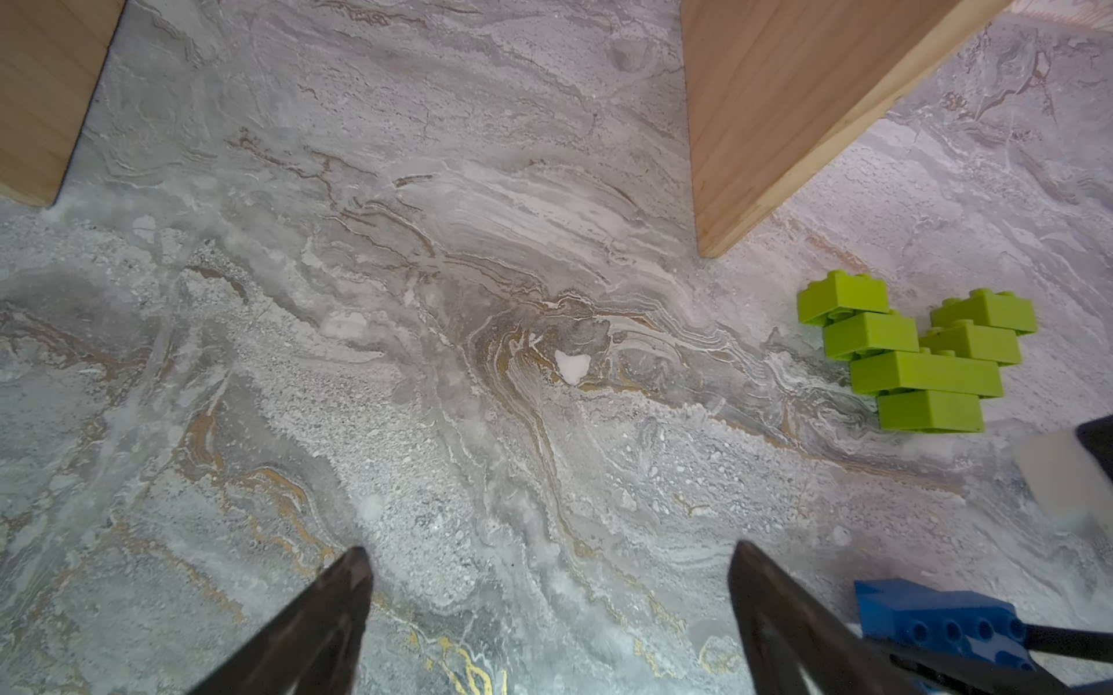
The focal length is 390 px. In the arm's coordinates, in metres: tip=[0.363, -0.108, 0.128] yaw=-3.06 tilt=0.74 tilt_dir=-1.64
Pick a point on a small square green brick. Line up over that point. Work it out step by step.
Small square green brick: pixel (917, 411)
Going straight down, the gripper lands at: (523, 504)
Error right in the picture ≈ 0.219 m
Error up in the picture ≈ 0.044 m
Picture right, in the arm's axes = (cos(yaw), sin(yaw)) = (cos(-3.06), sin(-3.06)) = (-0.997, -0.082)
Picture up, in the arm's axes = (-sin(yaw), cos(yaw)) = (0.082, -0.997)
Move = error right × picture right + error up × picture up = 0.219 × (-0.997, -0.082) + 0.044 × (0.082, -0.997) = (-0.215, -0.062) m
Goal = tip + move = (0.363, -0.108) + (-0.215, -0.062) = (0.148, -0.170) m
Distance to move = √((-0.215)² + (-0.062)²) = 0.224 m
Lined up to begin with (within 0.02 m)? 0.224 ≥ 0.02, so no
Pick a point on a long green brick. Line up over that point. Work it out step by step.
Long green brick: pixel (898, 372)
Going straight down, the gripper lands at: (523, 504)
Error right in the picture ≈ 0.206 m
Error up in the picture ≈ 0.064 m
Picture right, in the arm's axes = (cos(yaw), sin(yaw)) = (cos(-3.06), sin(-3.06)) = (-0.997, -0.082)
Picture up, in the arm's axes = (-sin(yaw), cos(yaw)) = (0.082, -0.997)
Move = error right × picture right + error up × picture up = 0.206 × (-0.997, -0.082) + 0.064 × (0.082, -0.997) = (-0.200, -0.081) m
Goal = tip + move = (0.363, -0.108) + (-0.200, -0.081) = (0.163, -0.189) m
Distance to move = √((-0.200)² + (-0.081)²) = 0.216 m
Lined up to begin with (within 0.02 m)? 0.216 ≥ 0.02, so no
